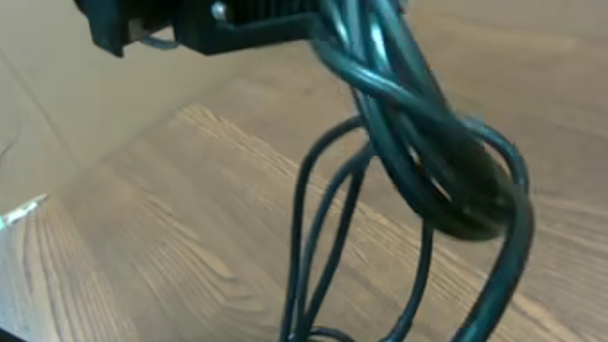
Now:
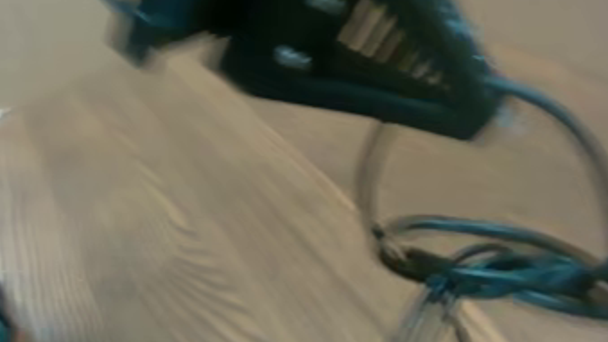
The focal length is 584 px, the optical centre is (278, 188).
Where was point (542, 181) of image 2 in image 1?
[572, 158]
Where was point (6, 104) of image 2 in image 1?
[42, 191]
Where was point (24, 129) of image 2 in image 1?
[63, 211]
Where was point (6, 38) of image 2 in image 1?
[30, 129]
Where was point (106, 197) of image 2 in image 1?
[148, 261]
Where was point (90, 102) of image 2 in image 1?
[119, 172]
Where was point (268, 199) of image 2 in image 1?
[302, 232]
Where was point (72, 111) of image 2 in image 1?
[104, 184]
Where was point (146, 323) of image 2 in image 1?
out of view
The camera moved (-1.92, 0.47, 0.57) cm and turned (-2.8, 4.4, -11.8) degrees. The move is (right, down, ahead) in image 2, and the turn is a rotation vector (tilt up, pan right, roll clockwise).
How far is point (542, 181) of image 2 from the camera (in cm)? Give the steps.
Match in image 1: (572, 158)
Lens distortion: small
With the camera's turn undone = (572, 158) rotated by (2.8, -4.4, 11.8) degrees = (521, 185)
Parallax in x = 521 − 542 = -21 px
Pixels from centre = 521 − 278 = 243 px
Depth = (focal length × move right − pixels from centre × move ahead) / parallax = (584 × (-1.92) − 243 × 0.57) / (-21) = (-1121.28 − 138.51) / (-21) = -1259.79 / (-21) = 60.0 cm
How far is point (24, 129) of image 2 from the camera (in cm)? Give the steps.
Match in image 1: (63, 211)
Lens distortion: small
With the camera's turn undone = (63, 211) rotated by (2.8, -4.4, 11.8) degrees = (13, 132)
Parallax in x = 13 − 24 = -11 px
Pixels from centre = 13 − 278 = -265 px
Depth = (focal length × move right − pixels from centre × move ahead) / parallax = (584 × (-1.92) − (-265) × 0.57) / (-11) = (-1121.28 − (-151.05)) / (-11) = -970.23 / (-11) = 88.2 cm
